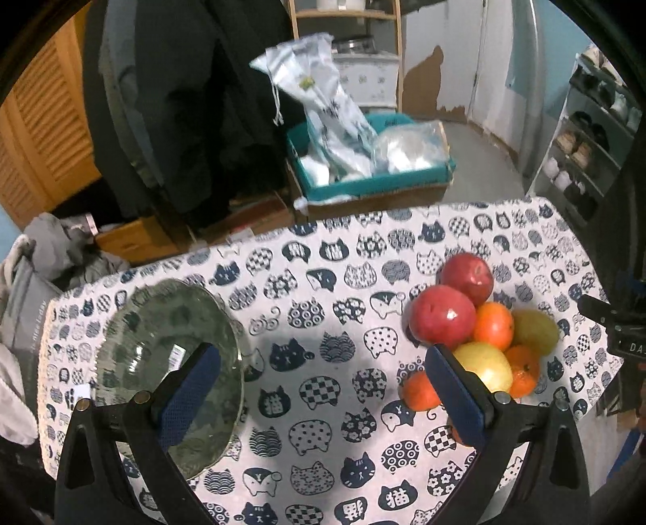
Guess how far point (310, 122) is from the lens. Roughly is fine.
It's about 17 in away.

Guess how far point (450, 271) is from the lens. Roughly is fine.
It's about 11 in away.

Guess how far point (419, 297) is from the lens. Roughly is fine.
It's about 10 in away.

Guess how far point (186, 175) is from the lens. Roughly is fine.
It's about 17 in away.

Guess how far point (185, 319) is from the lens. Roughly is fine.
It's about 12 in away.

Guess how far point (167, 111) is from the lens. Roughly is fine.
It's about 12 in away.

